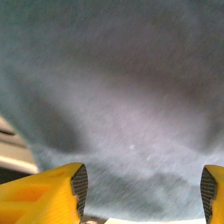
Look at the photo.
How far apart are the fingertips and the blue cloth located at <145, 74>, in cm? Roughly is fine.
5

